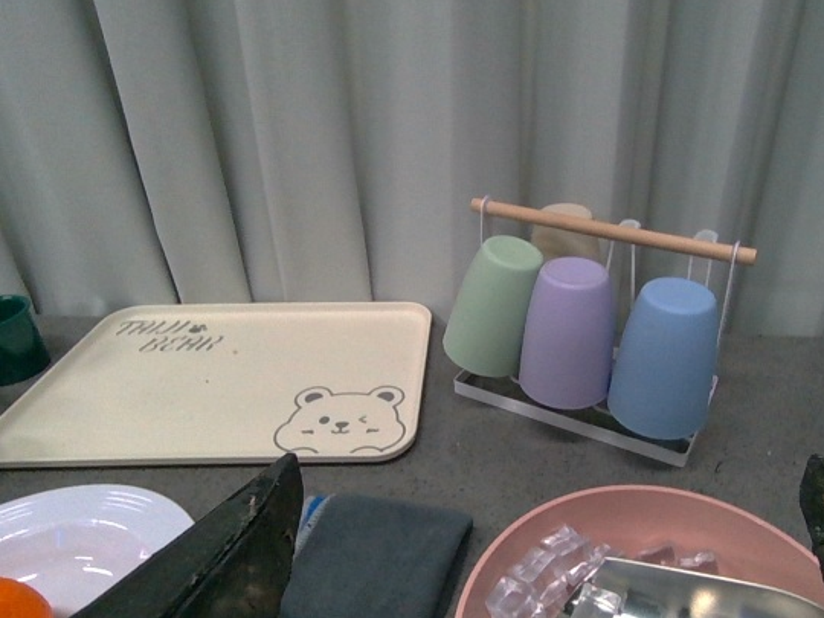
the pink bowl at x=629, y=518 lateral offset from jaws: right 7.4 centimetres
end effector to the pink bowl at x=629, y=518 axial: 18.0 centimetres
